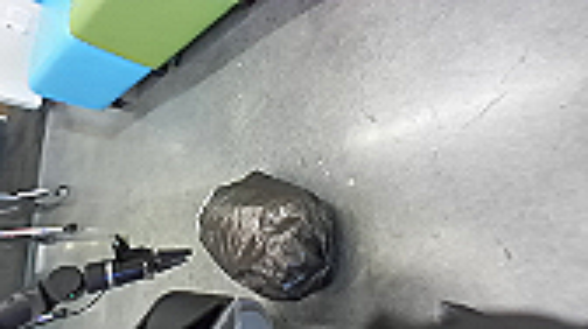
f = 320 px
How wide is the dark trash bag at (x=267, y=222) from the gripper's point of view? roughly 13.8 in
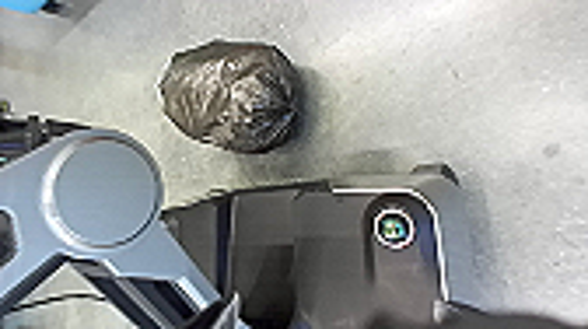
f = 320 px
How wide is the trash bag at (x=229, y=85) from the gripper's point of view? roughly 9.4 in
